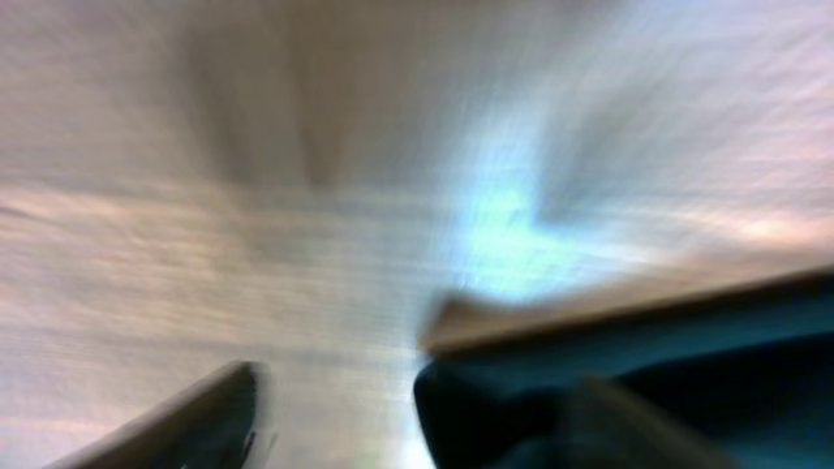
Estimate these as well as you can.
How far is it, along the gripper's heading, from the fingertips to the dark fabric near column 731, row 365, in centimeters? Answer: 2.3
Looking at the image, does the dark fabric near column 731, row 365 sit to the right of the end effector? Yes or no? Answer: Yes
